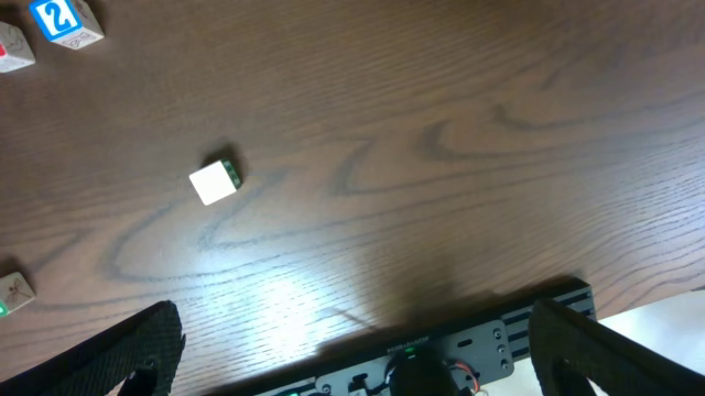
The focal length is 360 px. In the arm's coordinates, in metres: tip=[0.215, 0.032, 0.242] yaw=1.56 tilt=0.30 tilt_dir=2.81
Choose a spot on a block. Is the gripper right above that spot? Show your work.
Block: at (216, 182)
Where the gripper would land: (325, 194)
Error right in the image ≈ -0.093 m
Error up in the image ≈ 0.016 m
Image right, in the arm's axes = (cos(yaw), sin(yaw)) = (cos(1.56), sin(1.56)) = (0.011, 1.000)
Image up, in the arm's axes = (-sin(yaw), cos(yaw)) = (-1.000, 0.011)
Move = error right × image right + error up × image up = -0.093 × (0.011, 1.000) + 0.016 × (-1.000, 0.011) = (-0.017, -0.093) m
Goal = tip + move = (0.215, 0.032) + (-0.017, -0.093) = (0.198, -0.061) m
Length of the move = √((-0.017)² + (-0.093)²) = 0.095 m
Lined up (within 0.02 m)? 0.095 ≥ 0.02, so no
